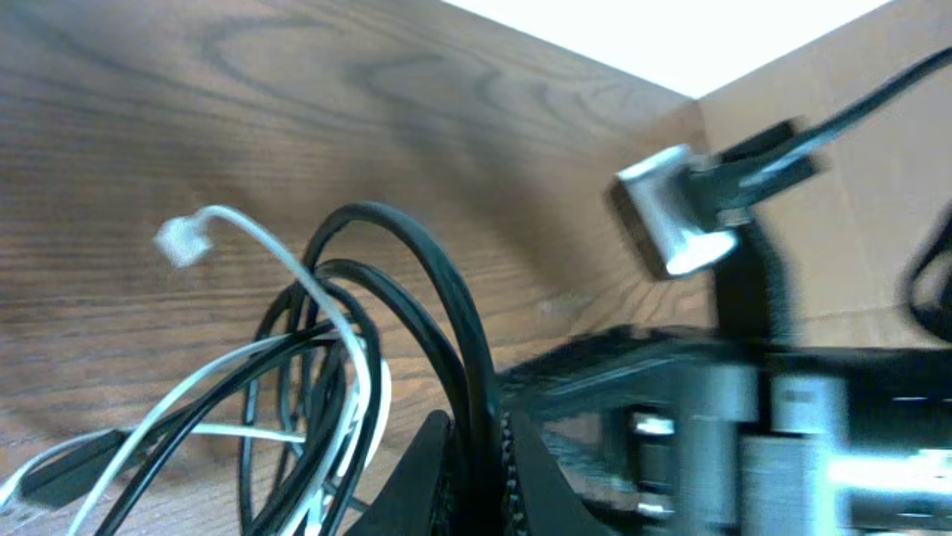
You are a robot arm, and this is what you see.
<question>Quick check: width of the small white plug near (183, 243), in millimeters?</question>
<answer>24 millimeters</answer>
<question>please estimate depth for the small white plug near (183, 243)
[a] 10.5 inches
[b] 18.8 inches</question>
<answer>a</answer>
